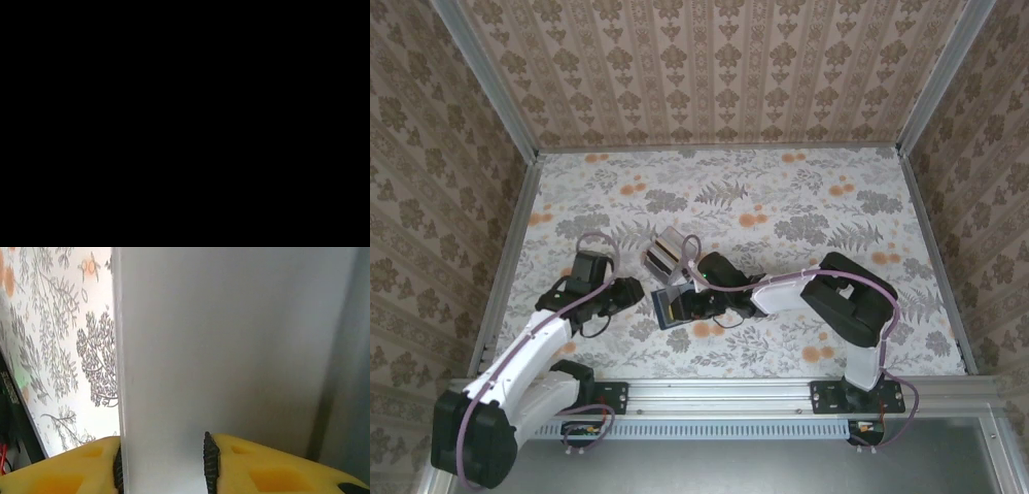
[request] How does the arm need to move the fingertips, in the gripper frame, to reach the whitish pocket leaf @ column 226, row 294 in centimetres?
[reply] 1.6 to the right, 4.2 up and 1.4 forward
